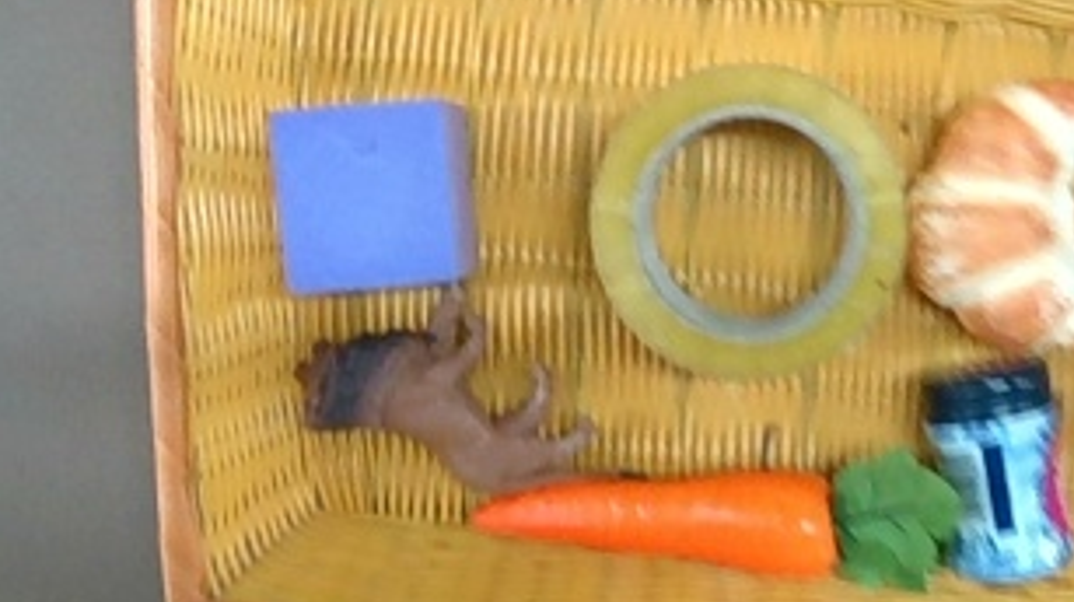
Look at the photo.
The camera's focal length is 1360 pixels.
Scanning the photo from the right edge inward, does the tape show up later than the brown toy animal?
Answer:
no
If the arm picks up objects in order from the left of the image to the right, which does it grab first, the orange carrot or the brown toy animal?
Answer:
the brown toy animal
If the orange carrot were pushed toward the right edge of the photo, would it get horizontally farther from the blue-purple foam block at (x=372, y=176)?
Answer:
yes
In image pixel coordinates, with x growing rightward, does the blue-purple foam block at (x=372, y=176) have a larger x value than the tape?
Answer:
no
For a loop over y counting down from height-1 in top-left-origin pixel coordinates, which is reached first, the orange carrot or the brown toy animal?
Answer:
the orange carrot
